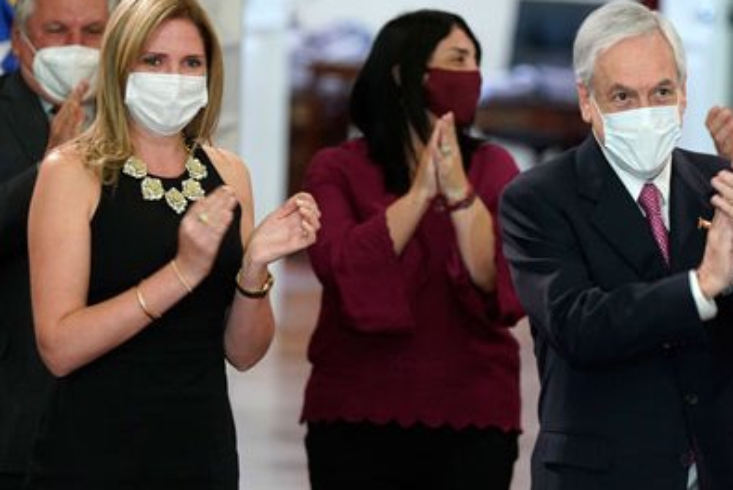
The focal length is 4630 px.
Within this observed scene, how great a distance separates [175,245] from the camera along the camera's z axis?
8.04m

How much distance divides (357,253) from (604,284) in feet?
7.54

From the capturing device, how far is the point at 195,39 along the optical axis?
27.2 feet

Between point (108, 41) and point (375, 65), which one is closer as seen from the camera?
point (108, 41)

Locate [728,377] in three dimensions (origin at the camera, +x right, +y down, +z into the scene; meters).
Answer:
(0.63, 0.23, 8.05)

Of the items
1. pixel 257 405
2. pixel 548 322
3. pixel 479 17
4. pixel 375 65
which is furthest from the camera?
pixel 479 17

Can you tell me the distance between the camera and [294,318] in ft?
84.3

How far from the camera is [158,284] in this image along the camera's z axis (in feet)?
25.6

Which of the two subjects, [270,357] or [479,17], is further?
[479,17]

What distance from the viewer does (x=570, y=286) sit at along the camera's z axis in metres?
7.89

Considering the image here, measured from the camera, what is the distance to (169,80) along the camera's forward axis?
810 centimetres

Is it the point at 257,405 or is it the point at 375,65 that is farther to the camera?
the point at 257,405

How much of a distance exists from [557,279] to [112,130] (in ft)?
2.74

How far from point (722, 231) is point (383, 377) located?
9.16ft

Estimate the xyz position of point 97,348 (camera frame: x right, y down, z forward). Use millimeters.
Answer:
(-454, 174, 7819)

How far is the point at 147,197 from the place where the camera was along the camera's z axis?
805 cm

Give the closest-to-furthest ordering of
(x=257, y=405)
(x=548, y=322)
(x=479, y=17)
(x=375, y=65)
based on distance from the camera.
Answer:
(x=548, y=322) < (x=375, y=65) < (x=257, y=405) < (x=479, y=17)

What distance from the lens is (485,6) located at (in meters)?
36.0

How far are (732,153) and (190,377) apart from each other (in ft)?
6.39

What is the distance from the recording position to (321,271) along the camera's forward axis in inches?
409

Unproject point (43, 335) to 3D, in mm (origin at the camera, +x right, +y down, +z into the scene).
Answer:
(-550, 153, 7890)

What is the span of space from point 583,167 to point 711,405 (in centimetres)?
51

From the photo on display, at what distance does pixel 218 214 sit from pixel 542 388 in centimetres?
78
